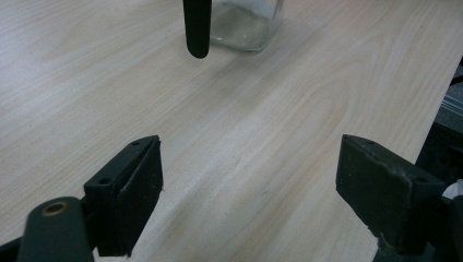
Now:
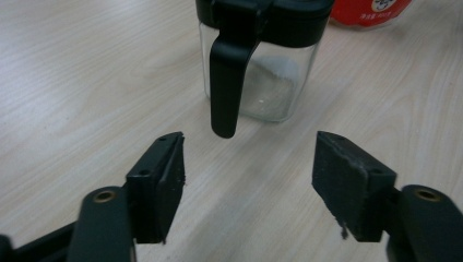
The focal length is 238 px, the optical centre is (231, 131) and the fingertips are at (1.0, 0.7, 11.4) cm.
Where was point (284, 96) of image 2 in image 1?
[260, 31]
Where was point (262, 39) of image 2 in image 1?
out of view
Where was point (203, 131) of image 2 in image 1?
[182, 59]
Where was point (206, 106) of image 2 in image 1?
[184, 37]
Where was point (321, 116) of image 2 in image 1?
[295, 49]
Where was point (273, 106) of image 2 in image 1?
[250, 39]
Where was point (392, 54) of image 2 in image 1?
[370, 1]
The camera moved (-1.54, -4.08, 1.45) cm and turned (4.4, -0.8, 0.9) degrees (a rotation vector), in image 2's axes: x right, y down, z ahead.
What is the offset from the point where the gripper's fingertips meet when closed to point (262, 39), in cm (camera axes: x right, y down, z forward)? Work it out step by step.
Same point in image 1: out of view, so can't triangulate
Estimated depth ≈ 12.3 cm
Right of the camera = (x − centre x) × depth / focal length = (262 − 231) × 12.3 / 238 = 1.6 cm
Down from the camera = (y − centre y) × depth / focal length = (39 − 131) × 12.3 / 238 = -4.8 cm
From the fingertips = (right, down, depth) − fingertips = (1.6, -4.8, 12.3) − (1.0, 0.7, 11.4) = (0.6, -5.5, 0.9) cm
Between the fingers? no
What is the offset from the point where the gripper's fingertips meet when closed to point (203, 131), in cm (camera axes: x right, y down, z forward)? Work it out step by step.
Same point in image 1: (182, 59)
Lens distortion: small
Without the rotation = (182, 59) rotated by (-4.4, 0.8, -0.9) degrees = (185, 79)
Parallax in y = 79 − 131 = -52 px
Pixels from centre = 79 − 131 = -52 px
Depth = (focal length × move down − pixels from centre × move ahead) / parallax = (238 × (-4.08) − (-52) × 1.45) / (-52) = (-971.04 − (-75.4)) / (-52) = -895.64 / (-52) = 17.2 cm
Right of the camera = (x − centre x) × depth / focal length = (203 − 231) × 17.2 / 238 = -2.0 cm
Down from the camera = (y − centre y) × depth / focal length = (131 − 131) × 17.2 / 238 = 0.0 cm
From the fingertips = (right, down, depth) − fingertips = (-2.0, 0.0, 17.2) − (1.0, 0.7, 11.4) = (-3.0, -0.7, 5.8) cm
Between the fingers? no
